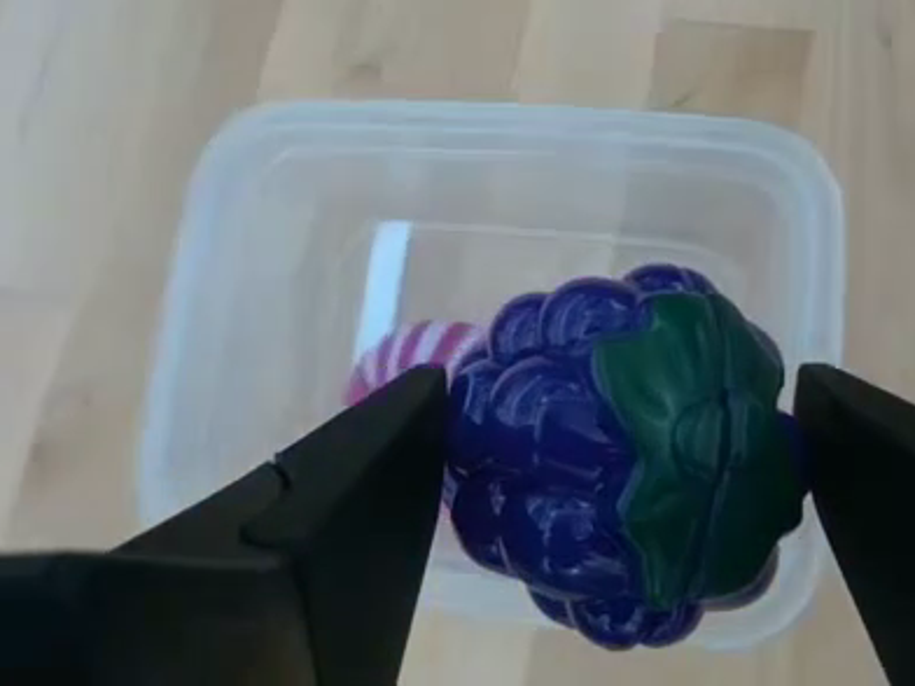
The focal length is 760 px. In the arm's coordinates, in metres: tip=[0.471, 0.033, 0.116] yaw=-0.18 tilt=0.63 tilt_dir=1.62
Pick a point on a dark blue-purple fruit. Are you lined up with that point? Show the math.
Dark blue-purple fruit: pixel (615, 456)
Where the gripper would land if it went straight down: (631, 404)
Gap right in the image ≈ -0.001 m
Gap up in the image ≈ -0.007 m
Image right, in the arm's axes = (cos(yaw), sin(yaw)) = (cos(-0.18), sin(-0.18)) = (0.984, -0.179)
Image up, in the arm's axes = (-sin(yaw), cos(yaw)) = (0.179, 0.984)
Move = gap right × image right + gap up × image up = -0.001 × (0.984, -0.179) + (-0.007) × (0.179, 0.984) = (-0.002, -0.007) m
Target = tip + move = (0.471, 0.033) + (-0.002, -0.007) = (0.469, 0.026) m
Length of the move = √((-0.002)² + (-0.007)²) = 0.007 m
Lined up (within 0.02 m)? 0.007 < 0.02, so yes
